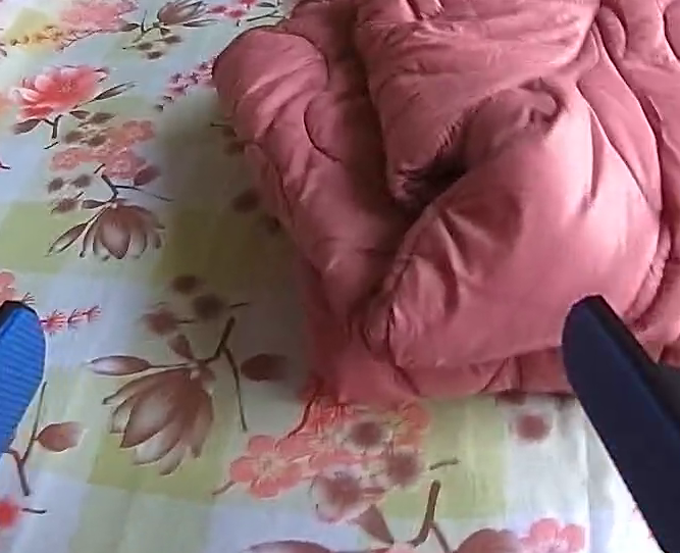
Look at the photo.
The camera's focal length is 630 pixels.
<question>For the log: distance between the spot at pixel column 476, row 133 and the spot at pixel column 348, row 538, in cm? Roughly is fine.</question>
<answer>16 centimeters.</answer>
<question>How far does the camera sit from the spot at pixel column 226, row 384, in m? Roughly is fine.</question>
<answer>0.28 meters.</answer>
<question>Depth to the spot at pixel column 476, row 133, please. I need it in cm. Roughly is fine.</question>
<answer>18 centimeters.</answer>
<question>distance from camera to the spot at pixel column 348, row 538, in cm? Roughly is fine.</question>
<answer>23 centimeters.</answer>
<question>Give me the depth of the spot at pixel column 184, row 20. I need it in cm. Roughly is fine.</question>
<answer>50 centimeters.</answer>
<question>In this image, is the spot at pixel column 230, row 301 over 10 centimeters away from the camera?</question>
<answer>Yes.</answer>
